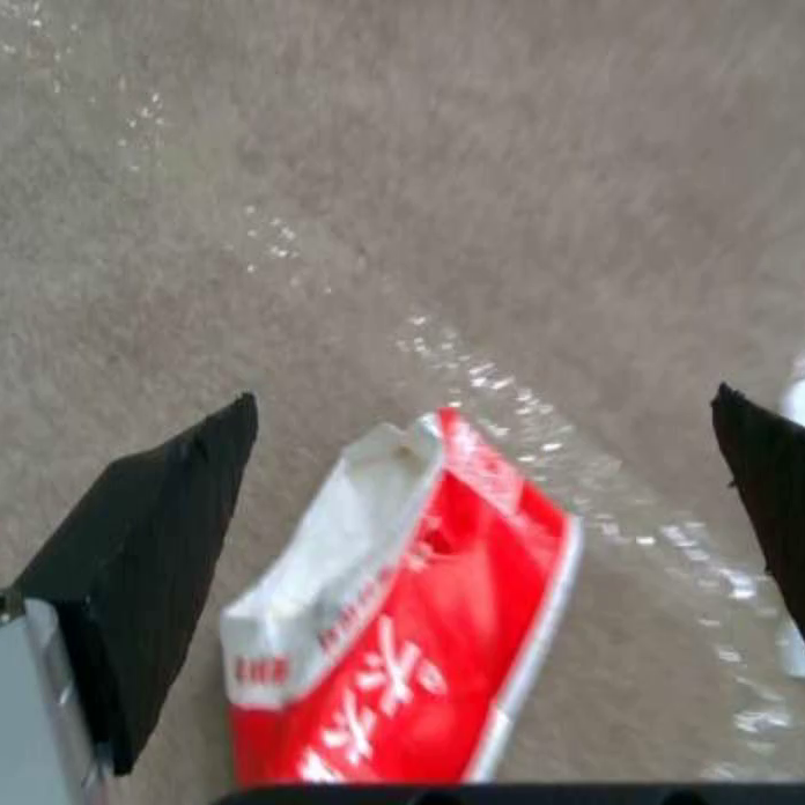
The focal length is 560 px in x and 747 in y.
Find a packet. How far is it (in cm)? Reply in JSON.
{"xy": [407, 626], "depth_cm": 19.3}
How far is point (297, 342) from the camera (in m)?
0.261
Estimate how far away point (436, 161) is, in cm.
31.3
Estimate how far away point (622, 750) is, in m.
0.226
